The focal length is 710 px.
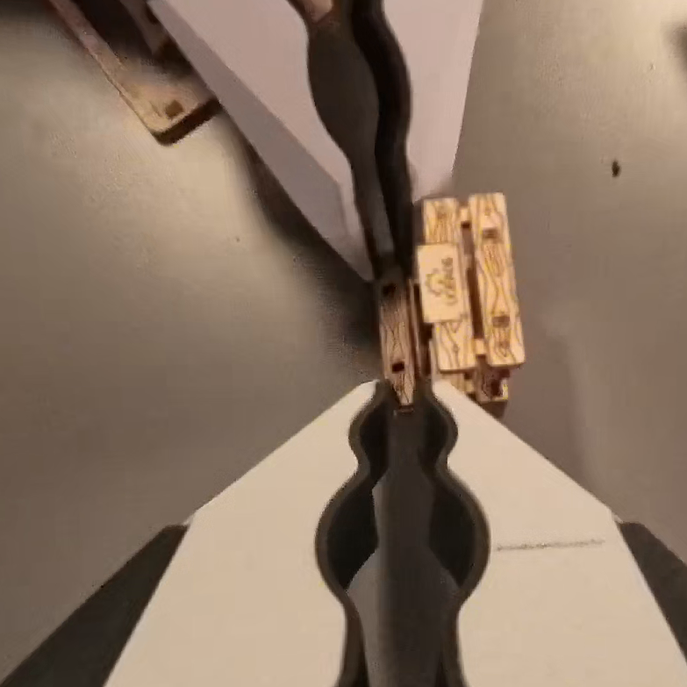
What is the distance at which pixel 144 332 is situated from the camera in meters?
0.18

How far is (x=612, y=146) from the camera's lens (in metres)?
0.17

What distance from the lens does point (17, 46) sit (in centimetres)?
21.7

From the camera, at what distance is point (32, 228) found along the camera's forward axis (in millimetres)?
195

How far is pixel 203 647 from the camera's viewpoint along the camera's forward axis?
75mm

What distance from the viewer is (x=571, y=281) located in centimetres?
16.0

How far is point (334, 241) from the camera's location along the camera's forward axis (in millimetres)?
155

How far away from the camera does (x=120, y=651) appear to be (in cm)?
7.6
